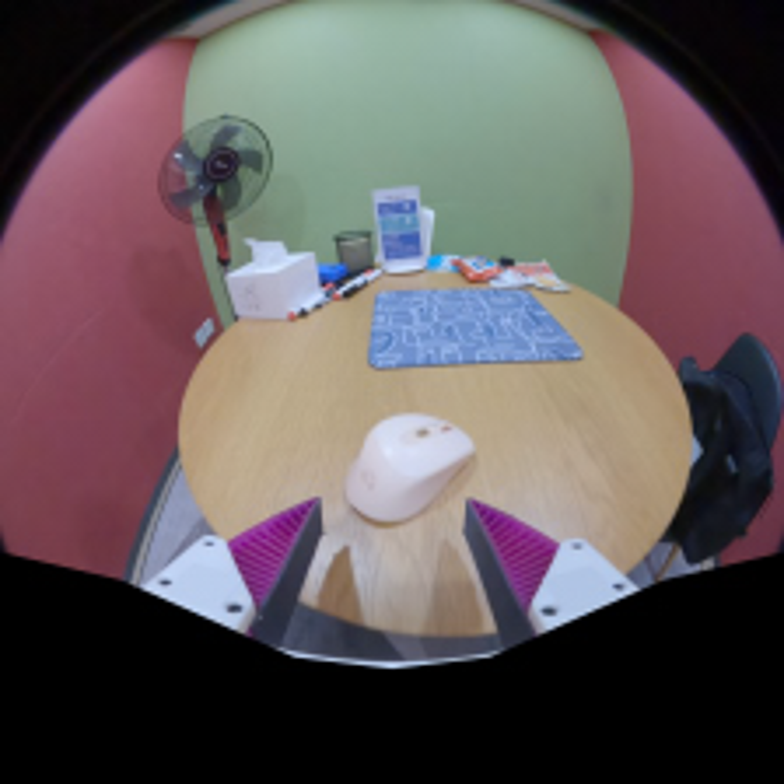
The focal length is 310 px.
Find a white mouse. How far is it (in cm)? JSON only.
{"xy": [400, 467], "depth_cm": 21.5}
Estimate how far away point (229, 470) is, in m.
0.263
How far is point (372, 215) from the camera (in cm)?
126.2
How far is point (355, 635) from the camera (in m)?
0.673
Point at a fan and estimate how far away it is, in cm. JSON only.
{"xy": [215, 173], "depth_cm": 67.4}
